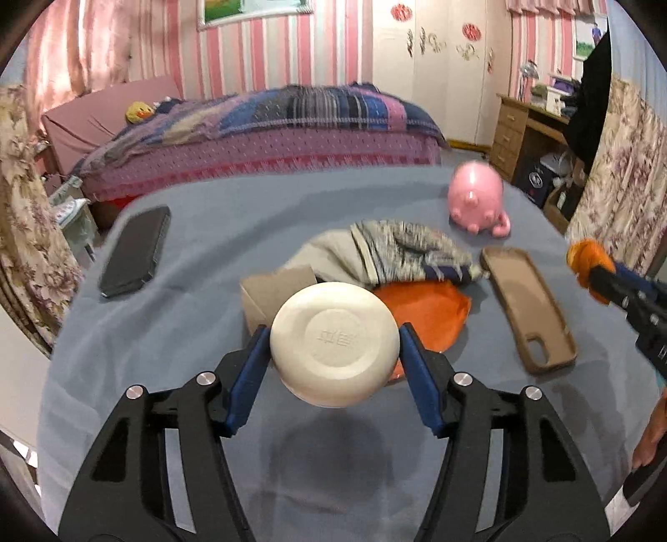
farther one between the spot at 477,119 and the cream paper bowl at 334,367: the spot at 477,119
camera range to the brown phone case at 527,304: 19.9cm
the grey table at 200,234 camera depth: 28.0cm
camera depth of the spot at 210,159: 103.5cm
